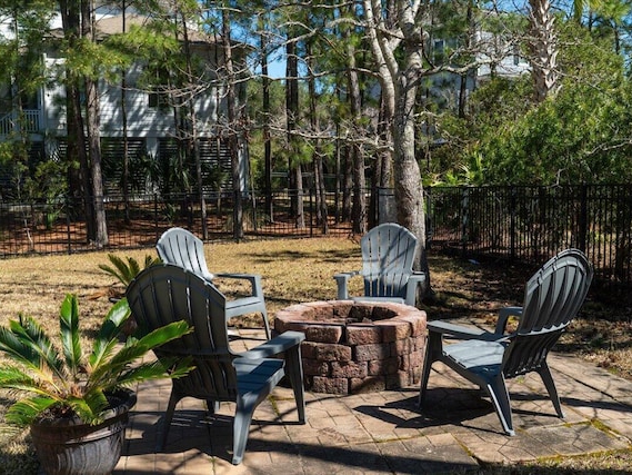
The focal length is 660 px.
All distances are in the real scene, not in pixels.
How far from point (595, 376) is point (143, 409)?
141 inches

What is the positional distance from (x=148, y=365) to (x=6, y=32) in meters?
19.9

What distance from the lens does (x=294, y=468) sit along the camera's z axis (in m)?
3.62

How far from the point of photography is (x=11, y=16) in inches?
680

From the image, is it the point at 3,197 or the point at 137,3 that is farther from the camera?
the point at 3,197

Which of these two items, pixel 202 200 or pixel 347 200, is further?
pixel 347 200

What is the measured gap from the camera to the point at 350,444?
394 centimetres

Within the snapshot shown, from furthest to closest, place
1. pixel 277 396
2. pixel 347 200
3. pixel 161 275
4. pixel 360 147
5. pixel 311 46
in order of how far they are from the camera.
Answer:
pixel 347 200 > pixel 311 46 > pixel 360 147 > pixel 277 396 > pixel 161 275

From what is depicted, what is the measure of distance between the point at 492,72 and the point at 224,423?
13.1 metres

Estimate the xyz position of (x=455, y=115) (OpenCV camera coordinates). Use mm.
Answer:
(4817, -4205, 22668)

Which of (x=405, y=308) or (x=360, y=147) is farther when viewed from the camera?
(x=360, y=147)

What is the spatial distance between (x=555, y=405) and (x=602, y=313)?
12.9ft

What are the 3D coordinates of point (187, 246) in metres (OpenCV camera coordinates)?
(-1.42, 0.10, 7.32)

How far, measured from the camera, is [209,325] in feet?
11.8

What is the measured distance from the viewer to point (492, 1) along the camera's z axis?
7.89 m

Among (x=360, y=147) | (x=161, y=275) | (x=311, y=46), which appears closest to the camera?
(x=161, y=275)

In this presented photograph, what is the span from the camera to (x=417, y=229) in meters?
8.54

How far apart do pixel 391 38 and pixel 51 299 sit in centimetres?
600

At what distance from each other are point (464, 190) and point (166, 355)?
1020 centimetres

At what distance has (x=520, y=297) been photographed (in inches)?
352

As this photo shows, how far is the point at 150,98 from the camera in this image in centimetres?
2563

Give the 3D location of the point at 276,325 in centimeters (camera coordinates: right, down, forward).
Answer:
(-31, 68, 510)
